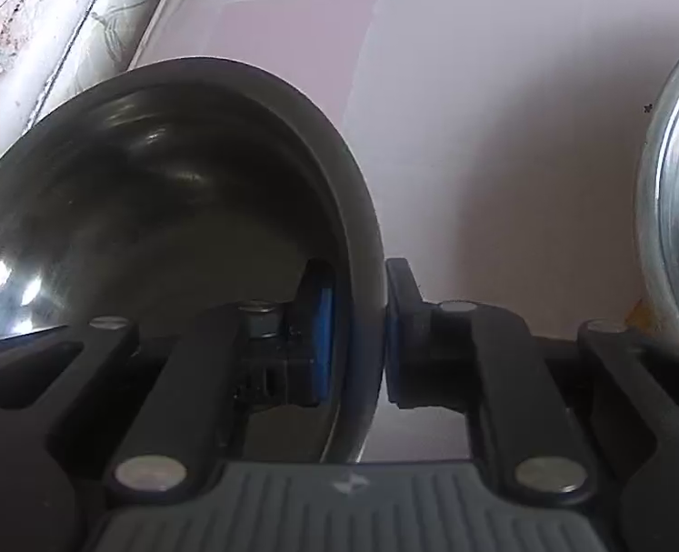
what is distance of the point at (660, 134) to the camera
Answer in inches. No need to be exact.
7 in.
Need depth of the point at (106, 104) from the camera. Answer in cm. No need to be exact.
17 cm.
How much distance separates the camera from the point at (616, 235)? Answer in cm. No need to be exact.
22 cm.
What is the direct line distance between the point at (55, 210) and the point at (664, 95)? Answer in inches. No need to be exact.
7 in.
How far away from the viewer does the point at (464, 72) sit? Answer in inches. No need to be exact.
11 in.
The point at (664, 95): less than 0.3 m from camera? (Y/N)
Y.
